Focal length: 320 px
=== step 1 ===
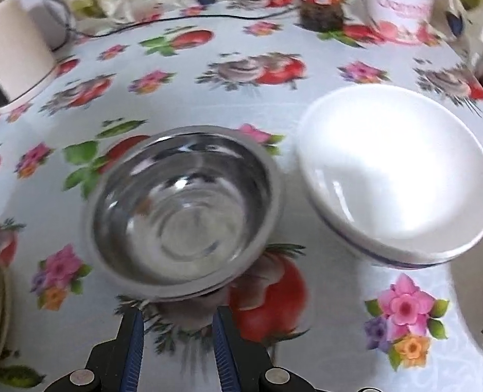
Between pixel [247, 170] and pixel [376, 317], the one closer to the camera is pixel [376, 317].
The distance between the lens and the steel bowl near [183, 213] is 8.9 in.
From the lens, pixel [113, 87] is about 14.5 in away.
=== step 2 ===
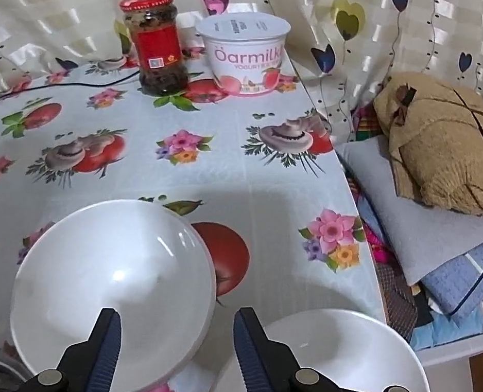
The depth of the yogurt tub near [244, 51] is 13.2 in.
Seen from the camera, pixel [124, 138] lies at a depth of 13.1 in.
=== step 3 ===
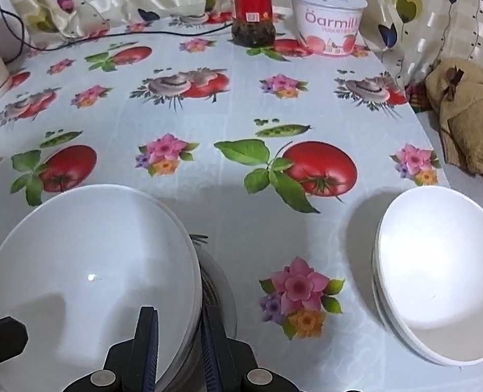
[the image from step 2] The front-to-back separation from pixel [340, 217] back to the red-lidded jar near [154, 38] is 3.1 in.
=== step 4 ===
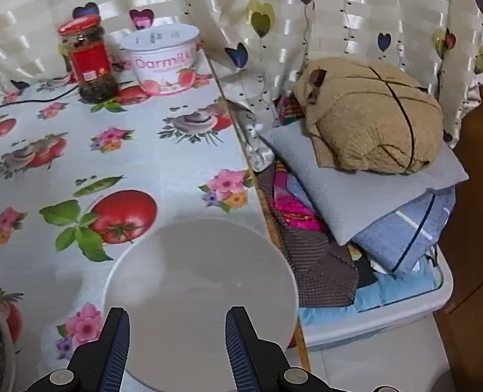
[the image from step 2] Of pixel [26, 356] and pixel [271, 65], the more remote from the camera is pixel [271, 65].
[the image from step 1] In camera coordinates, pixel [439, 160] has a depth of 6.4 in.
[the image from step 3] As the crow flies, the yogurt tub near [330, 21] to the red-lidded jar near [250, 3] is 4.2 in.
